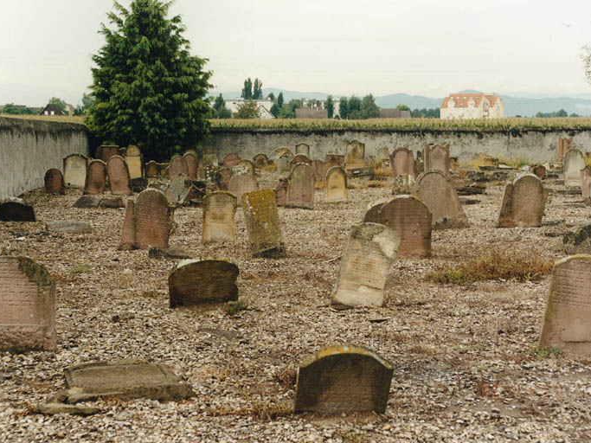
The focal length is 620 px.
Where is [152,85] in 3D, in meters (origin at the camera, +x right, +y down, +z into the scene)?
(-6.31, -6.02, 27.47)

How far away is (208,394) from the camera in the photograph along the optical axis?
5.25 m

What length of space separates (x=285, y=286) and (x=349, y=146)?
66.1ft

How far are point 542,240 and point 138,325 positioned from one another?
25.5ft

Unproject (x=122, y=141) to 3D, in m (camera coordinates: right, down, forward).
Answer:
(-7.90, -3.65, 28.36)

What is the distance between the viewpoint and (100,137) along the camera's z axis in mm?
29147

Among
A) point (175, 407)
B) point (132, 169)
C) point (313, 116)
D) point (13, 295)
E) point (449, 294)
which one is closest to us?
point (175, 407)

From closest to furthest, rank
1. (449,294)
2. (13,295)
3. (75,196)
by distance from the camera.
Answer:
(13,295) → (449,294) → (75,196)

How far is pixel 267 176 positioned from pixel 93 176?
8287 millimetres

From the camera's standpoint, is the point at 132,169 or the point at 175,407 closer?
the point at 175,407

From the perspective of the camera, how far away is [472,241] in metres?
11.8

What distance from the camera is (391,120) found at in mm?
36527

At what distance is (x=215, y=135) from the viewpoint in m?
32.9

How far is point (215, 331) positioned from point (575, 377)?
367 cm

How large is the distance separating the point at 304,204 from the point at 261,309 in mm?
9061

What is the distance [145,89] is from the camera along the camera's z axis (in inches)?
1072

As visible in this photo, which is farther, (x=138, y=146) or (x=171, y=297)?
(x=138, y=146)

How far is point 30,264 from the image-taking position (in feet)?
19.4

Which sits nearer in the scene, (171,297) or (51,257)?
(171,297)

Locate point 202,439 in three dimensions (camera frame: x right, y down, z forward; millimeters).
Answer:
(-669, 1579, 4493)

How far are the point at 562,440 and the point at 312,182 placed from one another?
12.6m

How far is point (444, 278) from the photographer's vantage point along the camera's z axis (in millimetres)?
9061

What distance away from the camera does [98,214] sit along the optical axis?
15.5 metres
